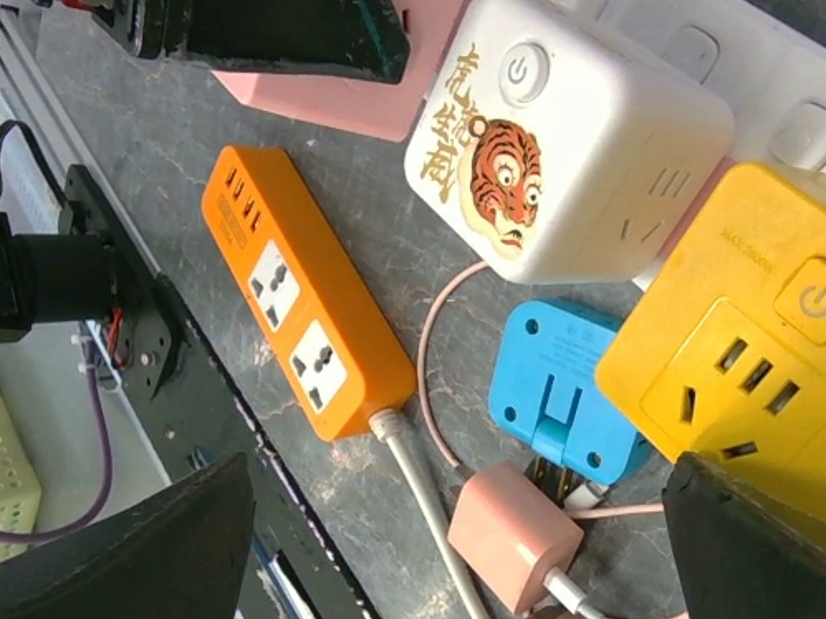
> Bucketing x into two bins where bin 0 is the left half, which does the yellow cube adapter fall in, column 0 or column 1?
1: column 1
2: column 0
1
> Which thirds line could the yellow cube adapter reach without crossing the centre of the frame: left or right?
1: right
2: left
1
